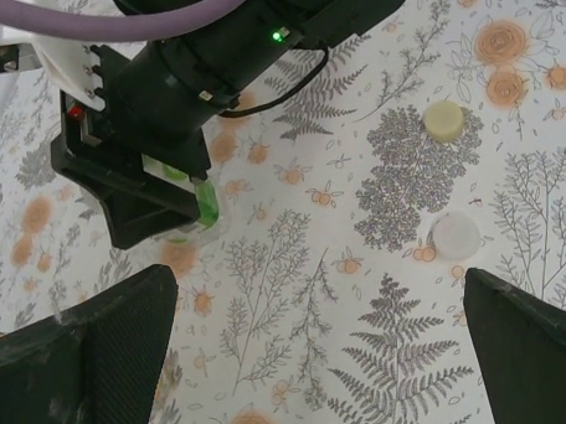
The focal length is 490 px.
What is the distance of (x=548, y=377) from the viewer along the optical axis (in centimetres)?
9.2

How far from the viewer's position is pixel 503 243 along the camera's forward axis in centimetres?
33.3

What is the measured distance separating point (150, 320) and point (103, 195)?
0.610 feet

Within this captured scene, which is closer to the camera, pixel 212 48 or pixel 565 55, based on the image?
pixel 212 48

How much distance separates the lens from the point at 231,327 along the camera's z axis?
1.320ft

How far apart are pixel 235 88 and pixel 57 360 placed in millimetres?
225

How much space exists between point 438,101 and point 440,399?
0.743 ft

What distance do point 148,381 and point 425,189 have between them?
0.286 m

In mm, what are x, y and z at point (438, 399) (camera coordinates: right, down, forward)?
(106, 128, 323)

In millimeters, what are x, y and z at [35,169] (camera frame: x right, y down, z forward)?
(-276, -48, 559)

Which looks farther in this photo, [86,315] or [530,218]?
[530,218]

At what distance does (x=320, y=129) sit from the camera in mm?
421

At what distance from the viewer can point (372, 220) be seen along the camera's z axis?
37.8 cm

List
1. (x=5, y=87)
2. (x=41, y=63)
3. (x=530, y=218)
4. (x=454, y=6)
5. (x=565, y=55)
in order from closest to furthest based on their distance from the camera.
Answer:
(x=41, y=63)
(x=530, y=218)
(x=565, y=55)
(x=454, y=6)
(x=5, y=87)

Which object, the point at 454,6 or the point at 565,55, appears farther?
the point at 454,6

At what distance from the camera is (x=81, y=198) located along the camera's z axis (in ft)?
1.693

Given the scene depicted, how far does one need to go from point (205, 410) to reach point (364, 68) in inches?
12.40

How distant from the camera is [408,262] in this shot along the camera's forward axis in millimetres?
357

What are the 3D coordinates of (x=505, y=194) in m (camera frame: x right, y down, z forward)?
(0.161, -0.013, 0.341)

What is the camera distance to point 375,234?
37.4cm

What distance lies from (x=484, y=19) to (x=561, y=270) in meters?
0.212

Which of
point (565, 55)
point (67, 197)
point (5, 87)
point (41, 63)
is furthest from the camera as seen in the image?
point (5, 87)

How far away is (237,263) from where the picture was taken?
417 mm
